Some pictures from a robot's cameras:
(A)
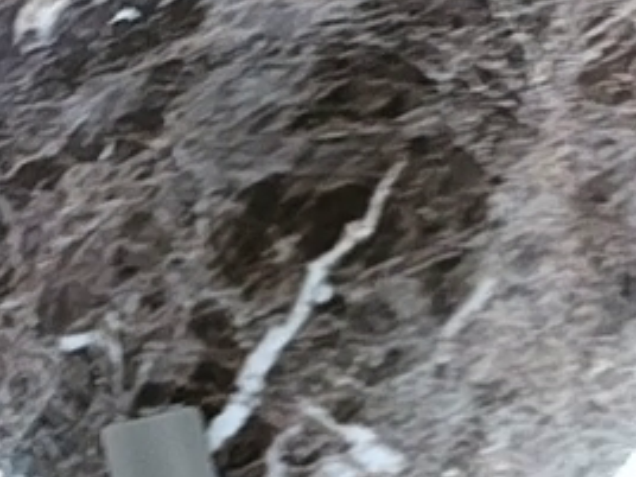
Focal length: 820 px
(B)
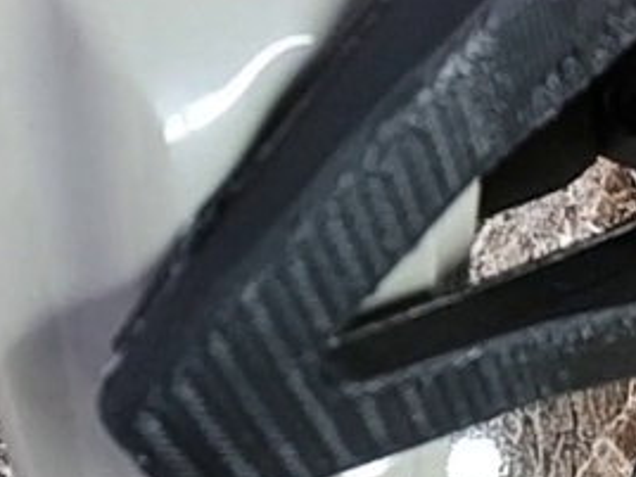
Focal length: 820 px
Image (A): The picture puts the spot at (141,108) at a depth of 194 mm.
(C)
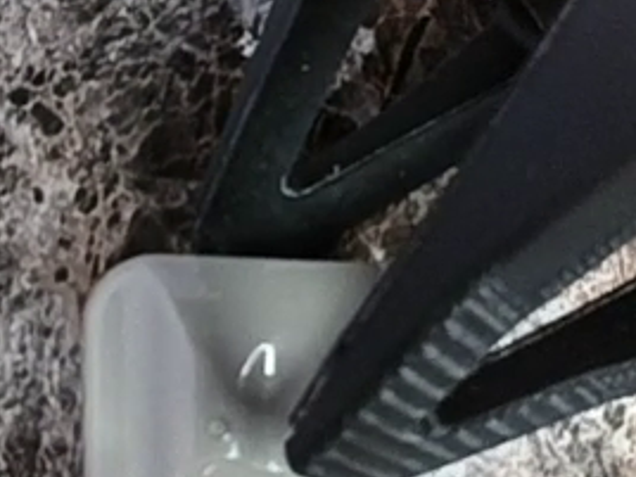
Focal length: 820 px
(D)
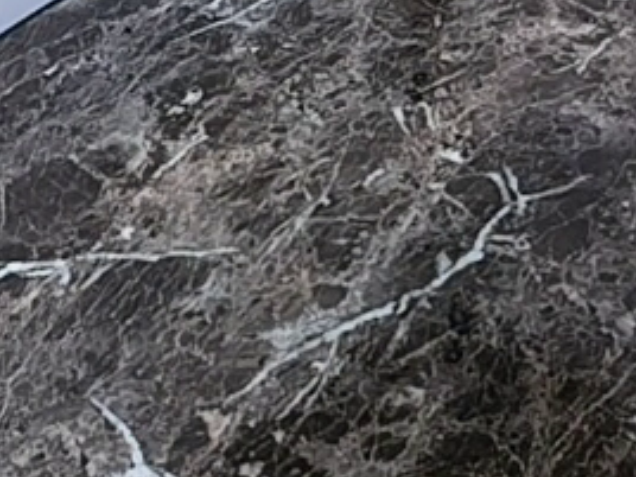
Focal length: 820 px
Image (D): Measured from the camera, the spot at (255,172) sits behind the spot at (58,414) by 88 mm.
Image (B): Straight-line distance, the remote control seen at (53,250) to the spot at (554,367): 43 mm.
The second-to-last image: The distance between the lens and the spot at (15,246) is 118 mm.
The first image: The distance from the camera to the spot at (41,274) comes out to 187 mm.
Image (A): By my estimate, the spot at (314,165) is 194 mm from the camera.
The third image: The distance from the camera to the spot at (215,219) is 117 mm.
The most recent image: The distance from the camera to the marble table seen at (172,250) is 422 mm.
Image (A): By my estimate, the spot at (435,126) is 197 mm from the camera.
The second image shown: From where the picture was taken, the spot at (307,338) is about 57 mm away.
